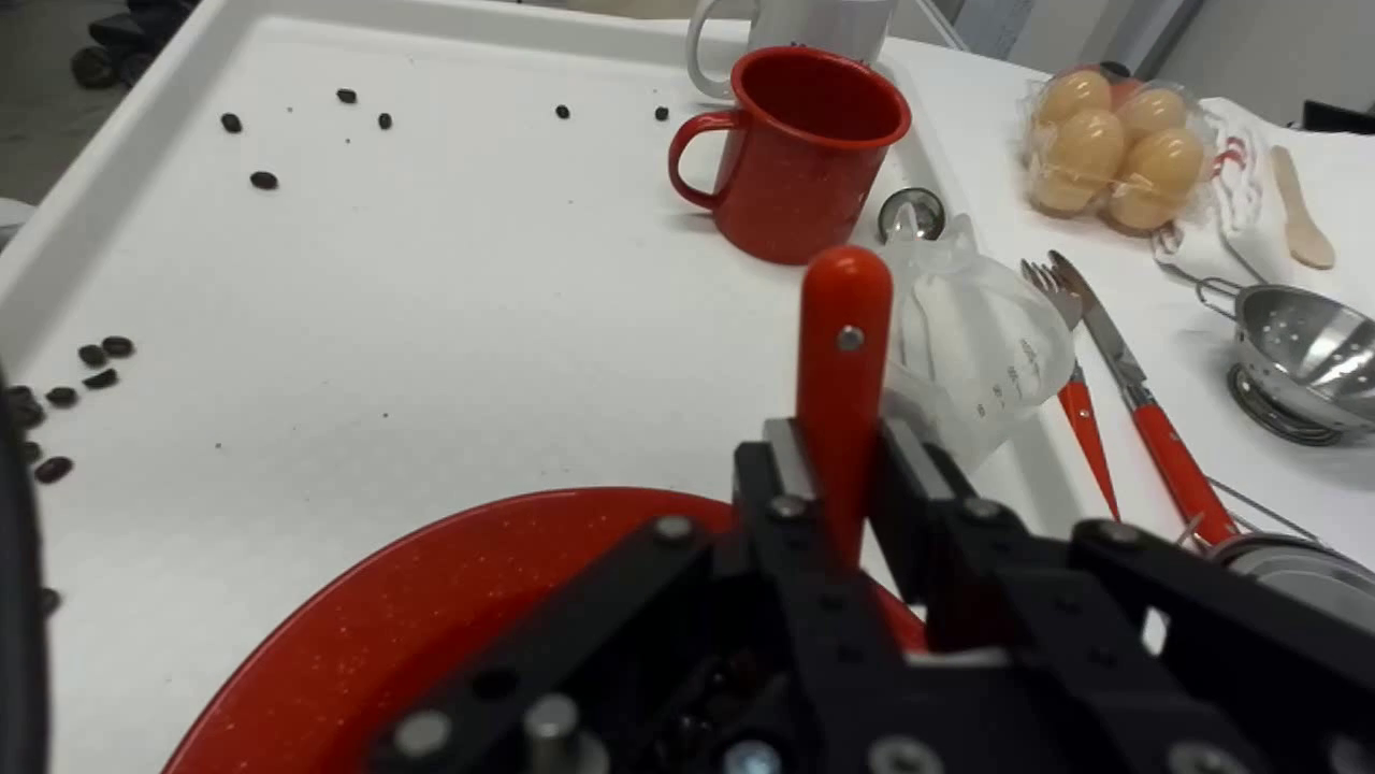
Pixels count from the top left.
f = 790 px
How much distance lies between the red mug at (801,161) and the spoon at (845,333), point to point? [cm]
23.6
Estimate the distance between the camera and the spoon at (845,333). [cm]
15.1
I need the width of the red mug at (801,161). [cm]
8.2
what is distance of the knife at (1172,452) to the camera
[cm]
36.5
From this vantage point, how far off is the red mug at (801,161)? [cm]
36.7
